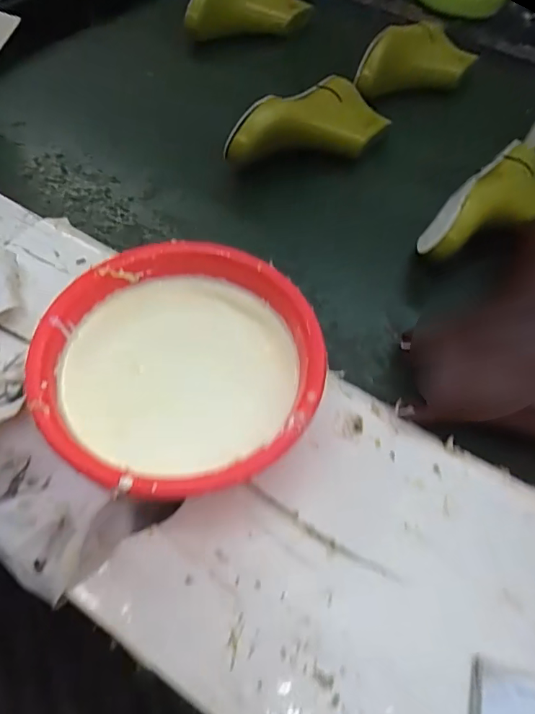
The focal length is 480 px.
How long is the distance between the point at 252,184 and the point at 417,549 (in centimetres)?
48.8

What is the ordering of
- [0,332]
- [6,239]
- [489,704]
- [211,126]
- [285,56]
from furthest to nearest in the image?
[211,126] → [285,56] → [6,239] → [0,332] → [489,704]

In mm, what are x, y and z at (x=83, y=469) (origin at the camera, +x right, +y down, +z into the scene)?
(-108, 66, 284)

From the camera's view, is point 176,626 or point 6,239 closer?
point 176,626

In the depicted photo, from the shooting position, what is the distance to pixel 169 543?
32.9 centimetres

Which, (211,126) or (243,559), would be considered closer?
(243,559)

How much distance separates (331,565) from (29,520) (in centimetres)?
20.5

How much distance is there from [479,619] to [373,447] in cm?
12.9

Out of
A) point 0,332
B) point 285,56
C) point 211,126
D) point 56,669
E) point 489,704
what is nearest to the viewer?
point 489,704

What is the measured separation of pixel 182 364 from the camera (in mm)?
357

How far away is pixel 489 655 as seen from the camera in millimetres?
302

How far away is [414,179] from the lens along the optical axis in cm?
66.3

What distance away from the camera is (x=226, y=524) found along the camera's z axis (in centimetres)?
33.5

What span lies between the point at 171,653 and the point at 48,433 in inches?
6.05

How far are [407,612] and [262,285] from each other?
0.811 feet

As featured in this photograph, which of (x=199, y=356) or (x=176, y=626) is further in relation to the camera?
(x=199, y=356)

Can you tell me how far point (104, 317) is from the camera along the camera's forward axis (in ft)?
1.18

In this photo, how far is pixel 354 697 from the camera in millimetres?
289

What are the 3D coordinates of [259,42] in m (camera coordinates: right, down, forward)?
(-0.014, -0.541, 0.831)

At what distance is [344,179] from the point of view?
0.65 meters

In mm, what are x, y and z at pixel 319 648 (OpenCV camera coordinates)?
(32, 181, 301)

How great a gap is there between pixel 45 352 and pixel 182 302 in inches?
4.24

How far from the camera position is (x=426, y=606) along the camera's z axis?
1.029 ft
